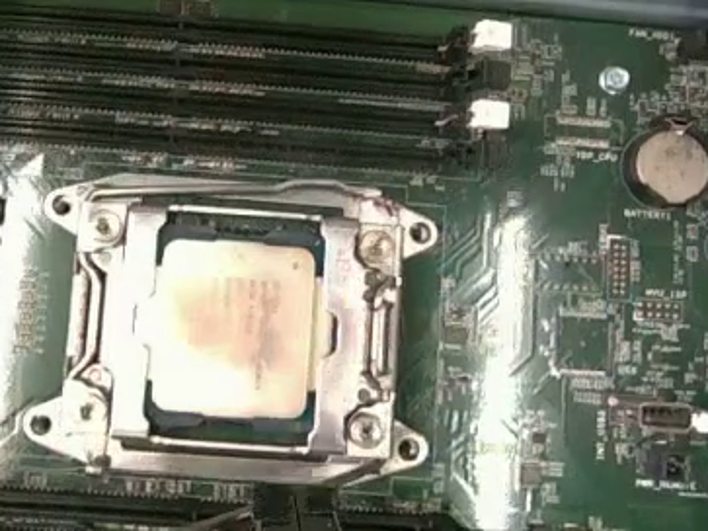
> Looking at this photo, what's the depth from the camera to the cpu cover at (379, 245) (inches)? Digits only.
7.9
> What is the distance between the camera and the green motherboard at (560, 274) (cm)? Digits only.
21.6
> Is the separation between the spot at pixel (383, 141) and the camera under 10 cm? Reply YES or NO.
NO
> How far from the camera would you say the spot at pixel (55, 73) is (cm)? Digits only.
19.3
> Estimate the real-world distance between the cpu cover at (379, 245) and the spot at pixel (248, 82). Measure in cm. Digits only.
5.5
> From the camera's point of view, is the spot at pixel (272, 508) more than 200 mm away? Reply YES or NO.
NO
